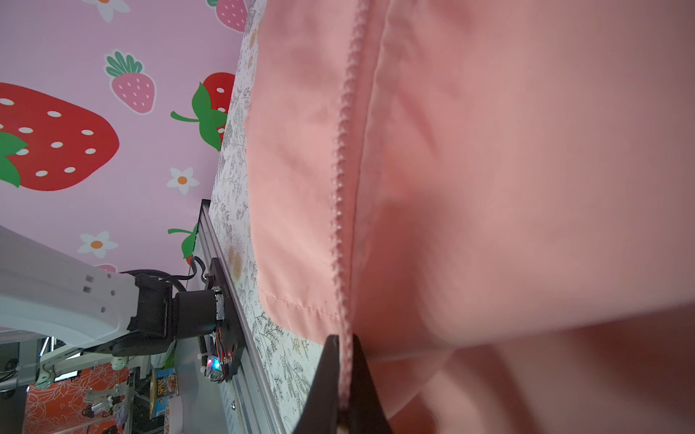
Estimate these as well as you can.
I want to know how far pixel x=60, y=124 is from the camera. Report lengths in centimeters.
43.4 cm.
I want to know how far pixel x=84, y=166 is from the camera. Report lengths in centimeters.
47.2 cm.
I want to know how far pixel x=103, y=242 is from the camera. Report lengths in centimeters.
53.4 cm.
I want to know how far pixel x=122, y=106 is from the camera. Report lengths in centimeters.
46.9 cm.
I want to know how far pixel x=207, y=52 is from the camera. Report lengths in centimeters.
51.0 cm.
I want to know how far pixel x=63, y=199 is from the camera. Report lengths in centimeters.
47.3 cm.
